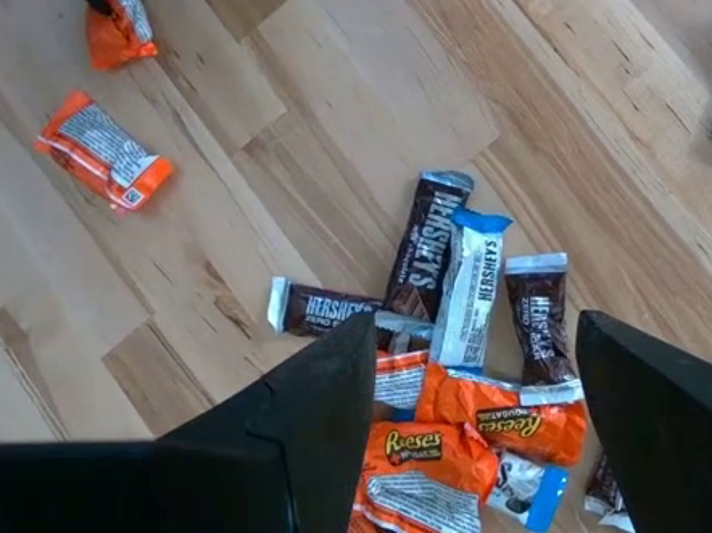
the orange wrapper at x=542, y=430 L-R distance from jaws (centimeters; count right as positive)	4.2
depth to the orange wrapper at x=542, y=430 (centimeters)	25.9
Own-frame vertical gripper shift toward the orange wrapper at x=542, y=430	down
